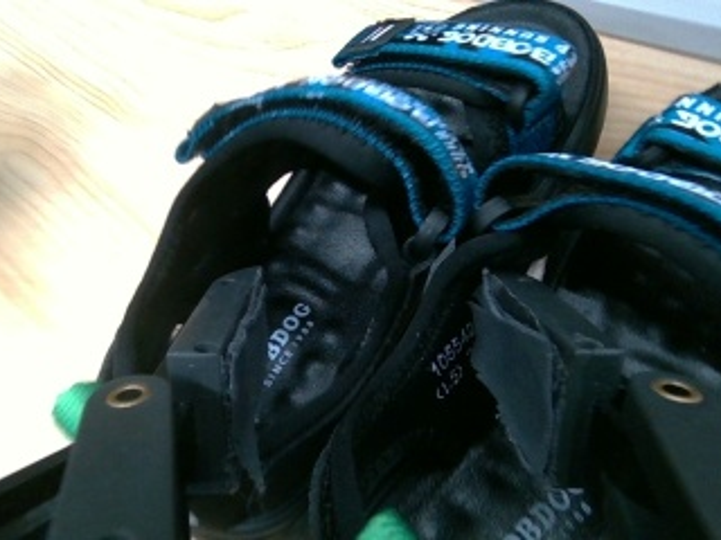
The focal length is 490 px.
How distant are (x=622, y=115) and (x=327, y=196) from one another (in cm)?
11.2

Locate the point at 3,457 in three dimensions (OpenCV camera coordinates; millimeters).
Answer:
(-130, 69, 170)

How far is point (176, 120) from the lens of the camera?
8.81 inches

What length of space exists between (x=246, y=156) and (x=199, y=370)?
0.171 ft

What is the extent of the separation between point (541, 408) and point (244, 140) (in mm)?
77

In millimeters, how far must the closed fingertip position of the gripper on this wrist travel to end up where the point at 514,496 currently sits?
64

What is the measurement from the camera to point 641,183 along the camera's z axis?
8.0 cm

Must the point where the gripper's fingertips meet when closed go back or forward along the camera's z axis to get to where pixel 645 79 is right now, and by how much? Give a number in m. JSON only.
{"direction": "forward", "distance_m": 0.071}

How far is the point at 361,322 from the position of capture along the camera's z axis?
0.139 meters

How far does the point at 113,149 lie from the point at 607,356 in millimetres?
227

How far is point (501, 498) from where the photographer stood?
0.415 feet

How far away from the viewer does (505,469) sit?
0.405 ft

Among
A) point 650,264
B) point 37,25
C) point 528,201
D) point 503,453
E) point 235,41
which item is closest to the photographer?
point 528,201

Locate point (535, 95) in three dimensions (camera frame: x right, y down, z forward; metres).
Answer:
(0.042, -0.042, 0.119)

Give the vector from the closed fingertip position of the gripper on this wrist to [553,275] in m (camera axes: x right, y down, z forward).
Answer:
(0.044, -0.005, 0.007)

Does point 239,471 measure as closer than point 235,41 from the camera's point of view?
Yes

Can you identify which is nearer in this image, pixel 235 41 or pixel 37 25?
pixel 235 41

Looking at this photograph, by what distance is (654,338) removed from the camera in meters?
0.138

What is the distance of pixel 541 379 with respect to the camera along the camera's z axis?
0.077m

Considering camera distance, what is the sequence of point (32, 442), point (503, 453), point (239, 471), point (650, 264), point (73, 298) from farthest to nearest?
point (73, 298) > point (32, 442) > point (650, 264) > point (503, 453) > point (239, 471)

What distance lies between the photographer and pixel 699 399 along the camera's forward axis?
0.209 feet

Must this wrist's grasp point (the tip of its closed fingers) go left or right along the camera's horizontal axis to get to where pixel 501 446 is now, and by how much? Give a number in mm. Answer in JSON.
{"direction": "right", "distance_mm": 31}

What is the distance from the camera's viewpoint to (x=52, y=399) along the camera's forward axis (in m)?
0.176

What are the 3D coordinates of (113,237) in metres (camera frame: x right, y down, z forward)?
(-0.105, -0.014, 0.202)

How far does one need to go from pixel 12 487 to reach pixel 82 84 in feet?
0.818

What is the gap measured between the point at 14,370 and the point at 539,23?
0.226m

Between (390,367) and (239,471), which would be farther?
(390,367)
